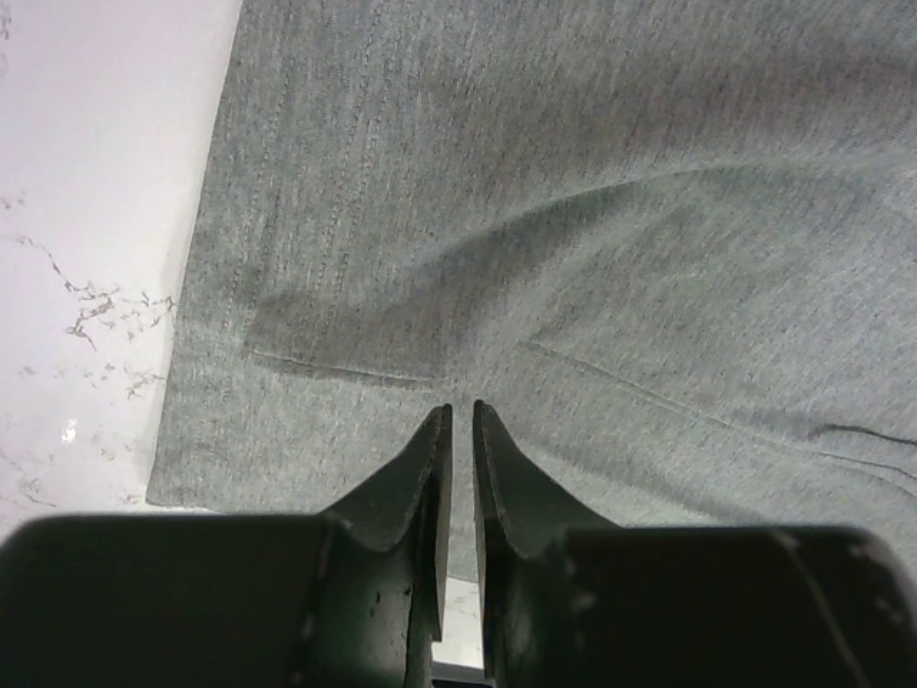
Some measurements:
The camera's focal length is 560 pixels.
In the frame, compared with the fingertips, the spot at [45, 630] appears lower.
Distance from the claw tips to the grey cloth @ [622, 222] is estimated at 7 centimetres.
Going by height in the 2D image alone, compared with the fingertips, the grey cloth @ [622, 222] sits higher.
